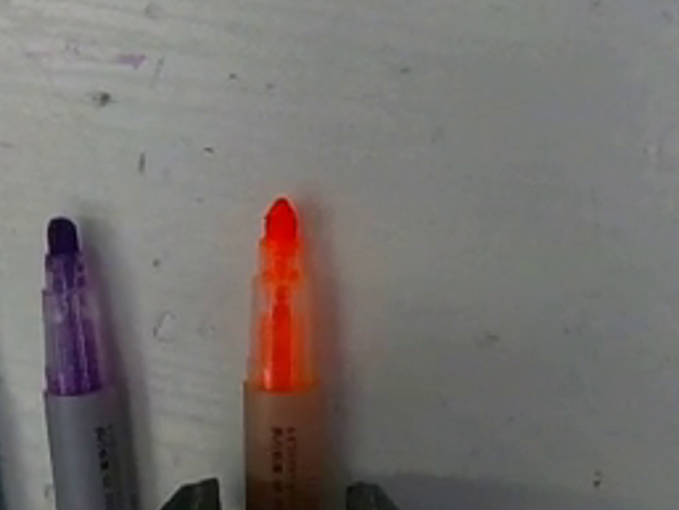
The spot at pixel (347,498) sits 15 centimeters from the camera.
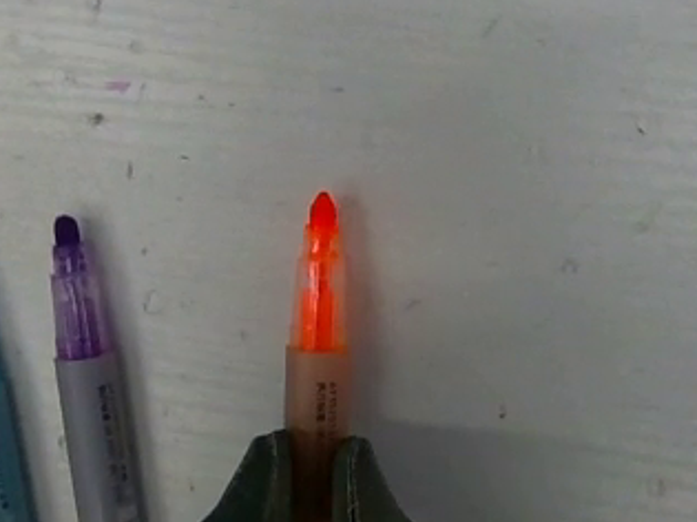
The spot at pixel (151,189) sits 16 centimeters from the camera.
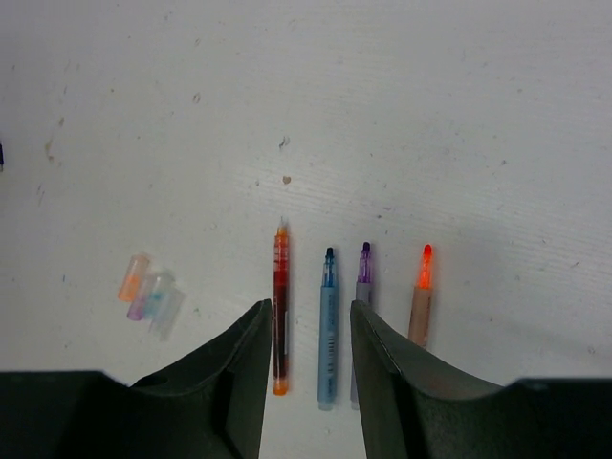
The spot at pixel (373,294) sits 24 centimeters from the camera.
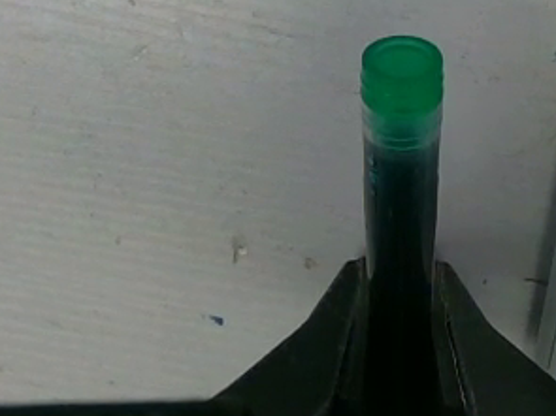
The spot at pixel (272,140) sits 14 centimeters from the camera.
